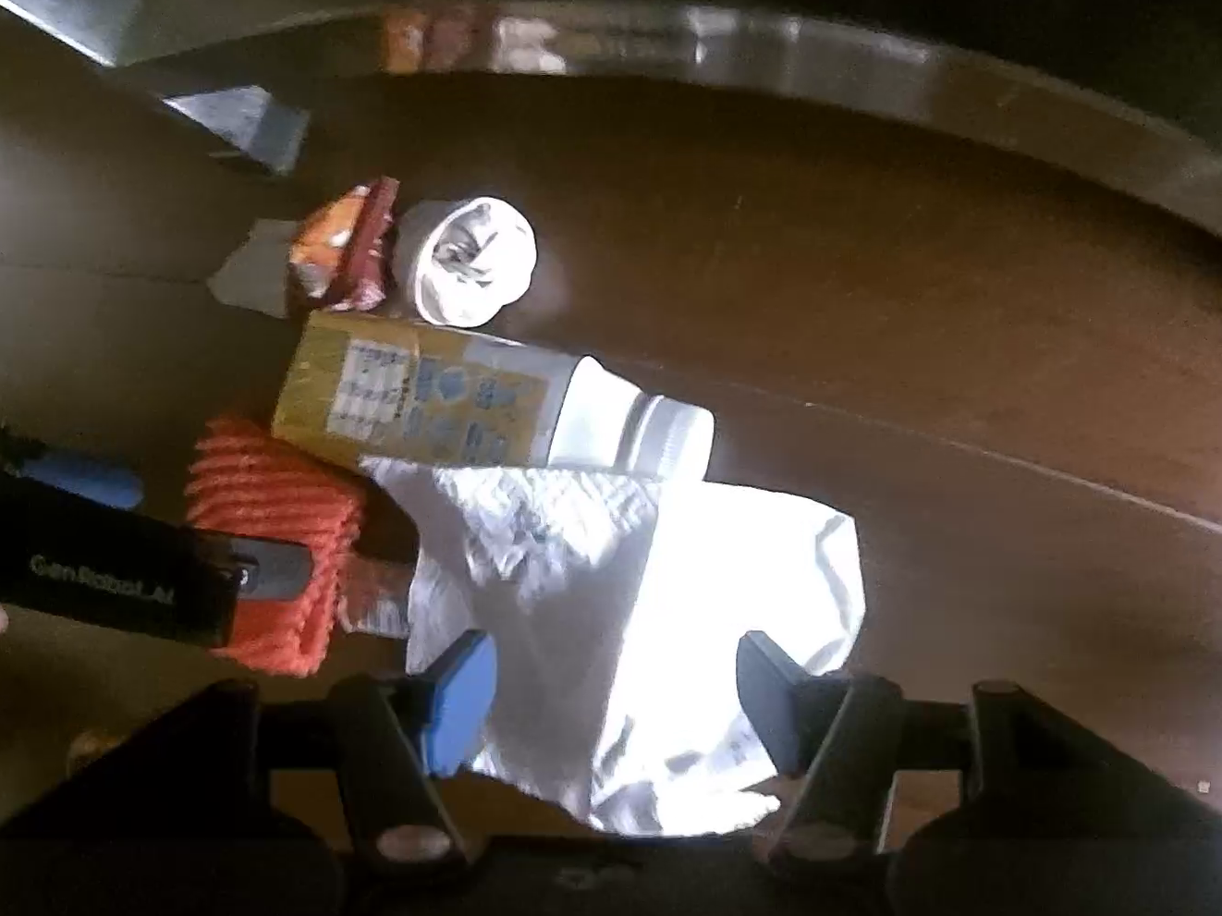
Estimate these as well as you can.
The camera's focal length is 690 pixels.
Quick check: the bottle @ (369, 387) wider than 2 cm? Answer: Yes.
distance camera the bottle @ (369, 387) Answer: About 19.7 cm.
